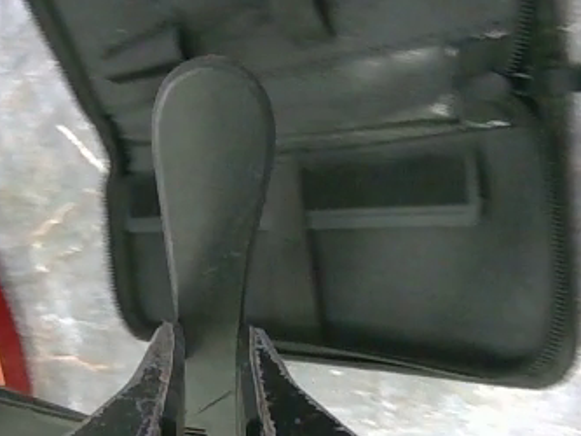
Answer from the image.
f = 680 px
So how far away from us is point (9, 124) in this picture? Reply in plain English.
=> Somewhere near 406 mm.
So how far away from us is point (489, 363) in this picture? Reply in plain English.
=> Somewhere near 253 mm.
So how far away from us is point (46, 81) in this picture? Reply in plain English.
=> Somewhere near 376 mm.
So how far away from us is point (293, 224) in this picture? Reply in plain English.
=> Somewhere near 290 mm.
